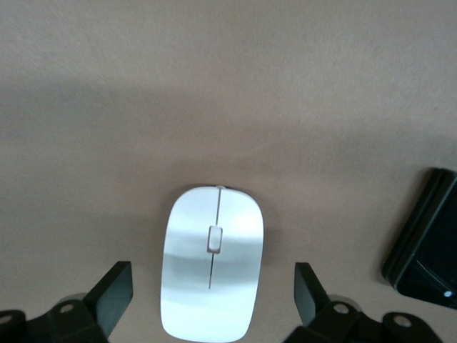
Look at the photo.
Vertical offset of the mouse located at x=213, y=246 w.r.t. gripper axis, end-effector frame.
0.024 metres up

